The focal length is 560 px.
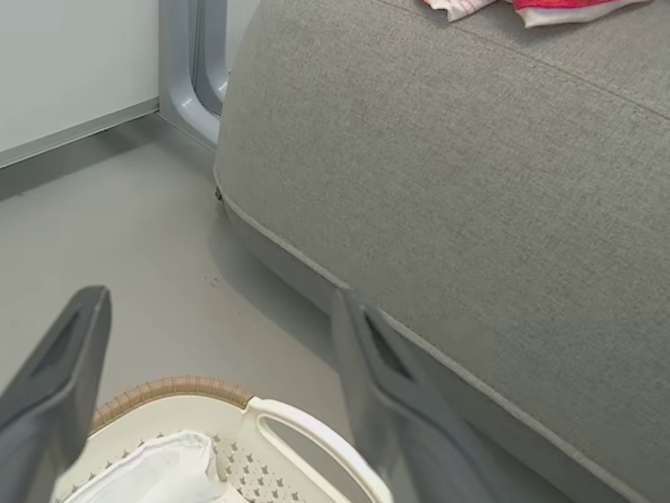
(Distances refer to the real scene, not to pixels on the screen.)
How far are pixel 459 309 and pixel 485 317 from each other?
0.019m

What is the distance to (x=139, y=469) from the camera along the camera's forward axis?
13.23 inches

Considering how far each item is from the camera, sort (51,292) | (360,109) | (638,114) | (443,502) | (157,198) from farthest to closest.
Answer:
(157,198) → (51,292) → (360,109) → (638,114) → (443,502)

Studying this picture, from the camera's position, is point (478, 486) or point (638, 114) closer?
point (478, 486)

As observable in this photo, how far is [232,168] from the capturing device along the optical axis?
0.506m

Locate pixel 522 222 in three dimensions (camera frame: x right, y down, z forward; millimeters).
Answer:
(110, -17, 368)

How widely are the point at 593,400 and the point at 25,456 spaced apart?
39.1 centimetres

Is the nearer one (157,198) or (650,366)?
(650,366)

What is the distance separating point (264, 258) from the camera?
54.5 centimetres

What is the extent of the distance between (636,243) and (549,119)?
83 millimetres

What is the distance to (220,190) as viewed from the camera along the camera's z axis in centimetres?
53.2

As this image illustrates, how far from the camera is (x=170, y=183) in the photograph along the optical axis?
69.7 centimetres

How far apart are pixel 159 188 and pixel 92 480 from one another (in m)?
0.444

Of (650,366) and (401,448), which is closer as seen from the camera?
(401,448)

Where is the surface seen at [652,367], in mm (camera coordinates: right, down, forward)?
(180, 68, 360)

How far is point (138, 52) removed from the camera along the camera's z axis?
64.7 cm

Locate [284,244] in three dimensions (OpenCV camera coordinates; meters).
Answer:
(-0.045, -0.007, 0.500)

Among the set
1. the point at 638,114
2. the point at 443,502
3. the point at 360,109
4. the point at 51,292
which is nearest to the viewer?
the point at 443,502

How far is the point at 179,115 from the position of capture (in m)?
0.698

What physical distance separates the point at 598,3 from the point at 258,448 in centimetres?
33.0

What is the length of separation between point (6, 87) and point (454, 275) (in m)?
0.477

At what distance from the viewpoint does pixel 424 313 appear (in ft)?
1.444

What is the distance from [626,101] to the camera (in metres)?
0.344
